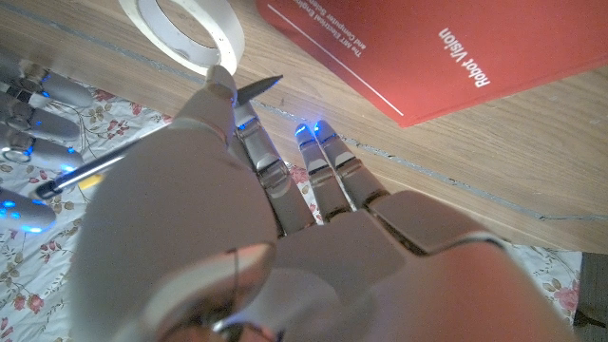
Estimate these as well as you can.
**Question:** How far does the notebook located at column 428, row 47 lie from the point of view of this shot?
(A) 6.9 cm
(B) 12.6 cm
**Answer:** B

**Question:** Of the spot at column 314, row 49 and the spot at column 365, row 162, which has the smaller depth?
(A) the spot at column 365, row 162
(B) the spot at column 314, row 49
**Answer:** B

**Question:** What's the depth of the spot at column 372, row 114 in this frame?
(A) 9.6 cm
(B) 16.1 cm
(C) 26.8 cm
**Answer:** C

